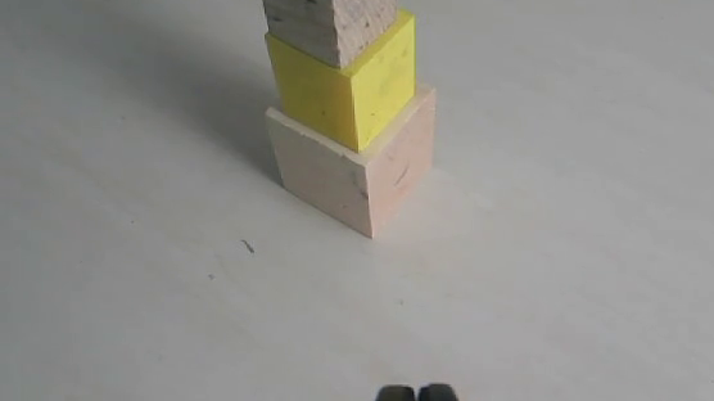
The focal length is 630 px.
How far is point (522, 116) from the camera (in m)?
0.503
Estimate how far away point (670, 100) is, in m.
0.511
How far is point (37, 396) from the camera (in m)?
0.387
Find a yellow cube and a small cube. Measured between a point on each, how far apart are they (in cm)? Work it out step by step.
Yellow cube: pixel (349, 102), depth ≈ 34.6 cm
Small cube: pixel (329, 14), depth ≈ 30.5 cm
Gap across the image ≈ 3.2 cm
Depth gap = 34.6 − 30.5 = 4.1 cm
Total distance = √(gap across the image² + depth gap²) = √(3.2² + 4.1²) = 5.2 cm
